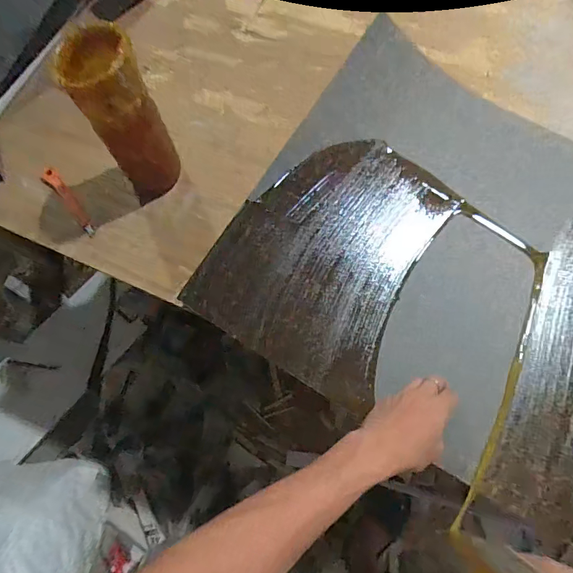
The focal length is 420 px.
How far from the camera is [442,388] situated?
1.590ft

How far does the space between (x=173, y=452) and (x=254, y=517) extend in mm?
1045

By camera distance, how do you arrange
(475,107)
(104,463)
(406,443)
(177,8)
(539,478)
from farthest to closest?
(104,463)
(177,8)
(475,107)
(539,478)
(406,443)

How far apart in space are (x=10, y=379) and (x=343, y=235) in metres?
1.348

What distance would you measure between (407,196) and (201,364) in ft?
2.999

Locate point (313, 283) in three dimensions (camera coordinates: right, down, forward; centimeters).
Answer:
(3.6, -0.4, 56.8)

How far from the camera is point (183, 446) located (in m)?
1.294

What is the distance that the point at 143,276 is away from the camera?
62.9cm

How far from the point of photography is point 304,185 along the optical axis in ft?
1.893

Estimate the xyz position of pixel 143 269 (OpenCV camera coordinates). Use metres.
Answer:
(-0.218, -0.026, 0.632)

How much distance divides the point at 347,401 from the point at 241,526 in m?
0.237

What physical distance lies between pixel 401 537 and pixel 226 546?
104.5 cm

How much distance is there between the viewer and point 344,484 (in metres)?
0.381

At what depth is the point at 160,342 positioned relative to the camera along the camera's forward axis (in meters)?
1.280

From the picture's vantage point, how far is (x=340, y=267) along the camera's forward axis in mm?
572

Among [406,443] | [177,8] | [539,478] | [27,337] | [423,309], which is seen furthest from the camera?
[27,337]

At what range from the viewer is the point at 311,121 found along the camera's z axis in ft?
1.921

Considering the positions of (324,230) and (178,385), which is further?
(178,385)

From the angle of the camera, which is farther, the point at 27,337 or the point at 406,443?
the point at 27,337

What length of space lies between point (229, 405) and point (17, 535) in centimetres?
62.8

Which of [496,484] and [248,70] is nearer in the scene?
[496,484]

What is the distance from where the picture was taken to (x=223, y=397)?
133.1 centimetres

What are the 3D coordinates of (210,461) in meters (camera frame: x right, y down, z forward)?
(-0.239, 0.551, 1.309)
